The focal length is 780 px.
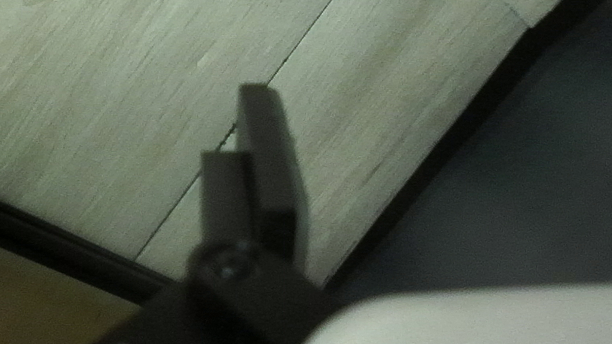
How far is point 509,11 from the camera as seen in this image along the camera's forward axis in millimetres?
602

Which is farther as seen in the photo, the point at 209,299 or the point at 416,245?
the point at 416,245

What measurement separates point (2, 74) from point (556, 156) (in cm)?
44.7

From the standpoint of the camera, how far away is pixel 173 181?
53.9 cm

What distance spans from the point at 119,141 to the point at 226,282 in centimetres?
41.6

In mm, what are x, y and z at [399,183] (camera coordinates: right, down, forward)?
(71, 8, 639)

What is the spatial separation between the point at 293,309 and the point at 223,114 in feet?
1.432

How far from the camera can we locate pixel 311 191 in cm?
60.1

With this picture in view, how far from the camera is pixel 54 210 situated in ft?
1.662

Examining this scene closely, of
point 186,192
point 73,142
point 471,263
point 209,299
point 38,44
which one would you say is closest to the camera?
point 209,299

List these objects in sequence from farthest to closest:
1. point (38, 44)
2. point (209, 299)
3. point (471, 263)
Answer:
1. point (471, 263)
2. point (38, 44)
3. point (209, 299)

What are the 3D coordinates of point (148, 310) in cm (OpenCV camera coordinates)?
(-2.2, 1.9, 10.7)

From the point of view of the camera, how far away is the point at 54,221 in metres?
0.511

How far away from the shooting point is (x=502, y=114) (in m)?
0.707

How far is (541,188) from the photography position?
672 millimetres

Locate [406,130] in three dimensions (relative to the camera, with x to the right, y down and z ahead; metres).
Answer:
(0.075, -0.032, 0.614)

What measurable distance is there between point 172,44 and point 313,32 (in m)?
0.101

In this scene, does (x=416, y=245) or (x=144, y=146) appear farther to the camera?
(x=416, y=245)

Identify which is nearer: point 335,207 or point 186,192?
point 186,192

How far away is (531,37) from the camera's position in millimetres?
647

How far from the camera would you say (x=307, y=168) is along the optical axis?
0.588m

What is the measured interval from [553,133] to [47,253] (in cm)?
42.1

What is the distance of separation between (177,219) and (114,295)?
0.226 feet
